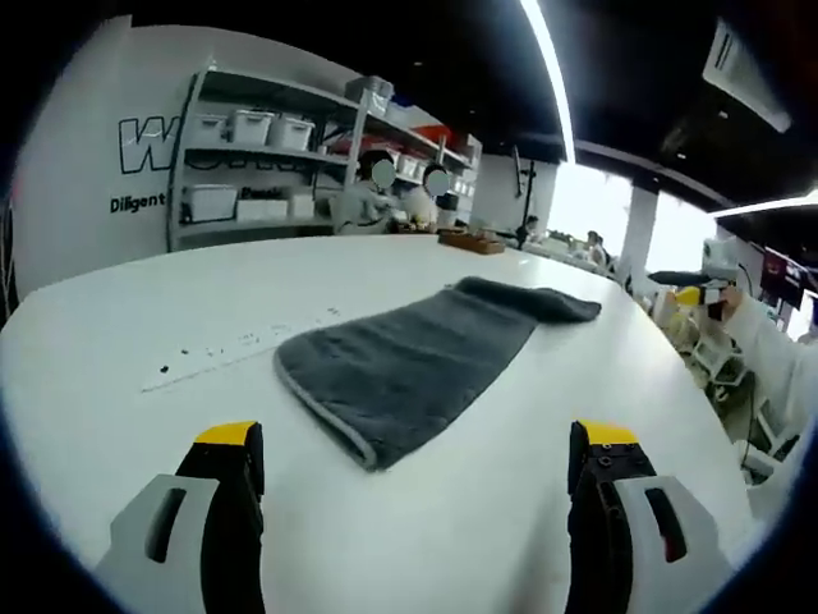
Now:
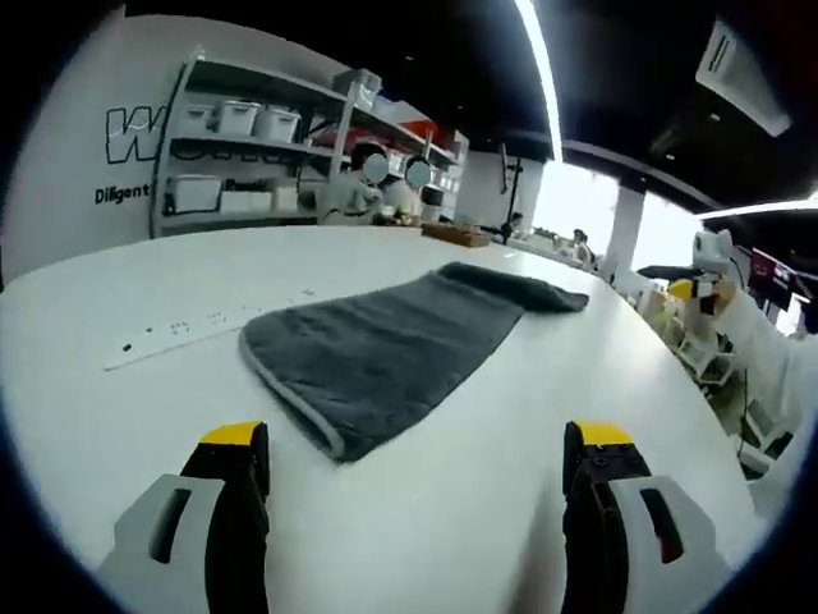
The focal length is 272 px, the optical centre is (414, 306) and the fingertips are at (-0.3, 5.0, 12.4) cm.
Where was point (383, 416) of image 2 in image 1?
[406, 430]
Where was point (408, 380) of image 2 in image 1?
[427, 396]
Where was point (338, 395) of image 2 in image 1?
[365, 412]
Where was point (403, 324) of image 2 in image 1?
[421, 341]
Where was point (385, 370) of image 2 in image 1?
[406, 387]
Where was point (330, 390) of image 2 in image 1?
[358, 407]
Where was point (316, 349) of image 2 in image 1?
[346, 370]
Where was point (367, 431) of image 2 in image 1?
[394, 444]
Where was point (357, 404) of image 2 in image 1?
[381, 420]
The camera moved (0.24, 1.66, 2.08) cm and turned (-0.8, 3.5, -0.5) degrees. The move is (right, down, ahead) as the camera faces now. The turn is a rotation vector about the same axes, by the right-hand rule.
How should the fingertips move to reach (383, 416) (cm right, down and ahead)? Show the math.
Same point in image 1: (406, 430)
Lens distortion: too large to triangulate
Estimated depth ~ 14.9 cm
Right of the camera ~ -1.8 cm
Down from the camera ~ 6.4 cm
From the fingertips = (right, down, depth) - fingertips = (-1.8, 6.4, 14.9) - (-0.3, 5.0, 12.4) = (-1.5, 1.4, 2.5) cm
If I closed now, would that point be between the fingertips? no
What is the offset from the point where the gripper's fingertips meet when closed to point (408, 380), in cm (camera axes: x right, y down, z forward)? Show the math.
Same point in image 1: (427, 396)
Lens distortion: too large to triangulate
Estimated depth ~ 18.7 cm
Right of the camera = (x - centre x) * depth / focal length = (408 - 414) * 18.7 / 272 = -0.4 cm
Down from the camera = (y - centre y) * depth / focal length = (380 - 306) * 18.7 / 272 = 5.1 cm
From the fingertips = (right, down, depth) - fingertips = (-0.4, 5.1, 18.7) - (-0.3, 5.0, 12.4) = (-0.1, 0.1, 6.3) cm
If I closed now, would that point be between the fingertips? no
